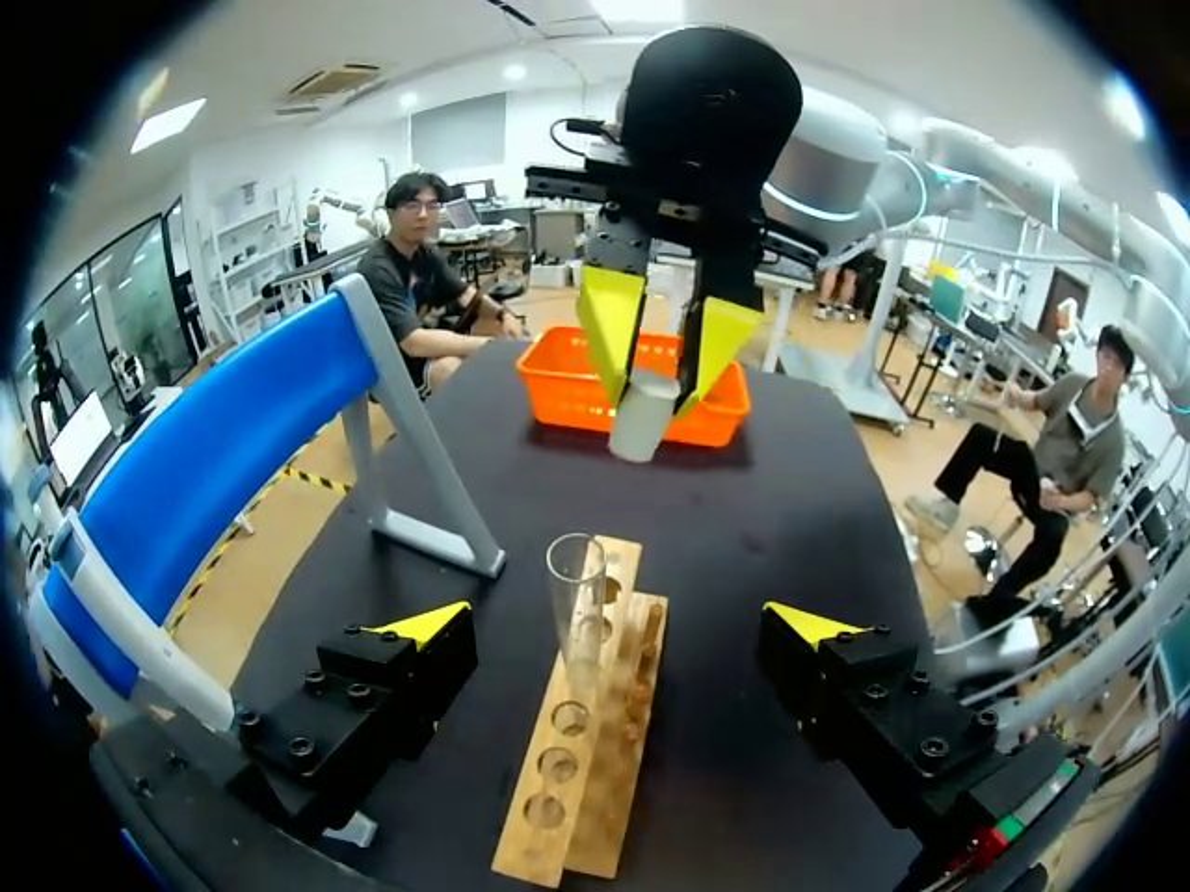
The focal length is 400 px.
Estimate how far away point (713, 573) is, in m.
0.365
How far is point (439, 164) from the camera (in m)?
4.096
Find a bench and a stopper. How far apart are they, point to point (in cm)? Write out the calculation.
Bench: at (781, 539), depth ~ 39.8 cm
Stopper: at (646, 411), depth ~ 11.5 cm
Difference across the image ~ 19.9 cm
Depth difference = 39.8 - 11.5 = 28.3 cm
Total distance = sqrt(difference across the image**2 + depth difference**2) = sqrt(19.9**2 + 28.3**2) = 34.6 cm
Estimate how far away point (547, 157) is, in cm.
392.8
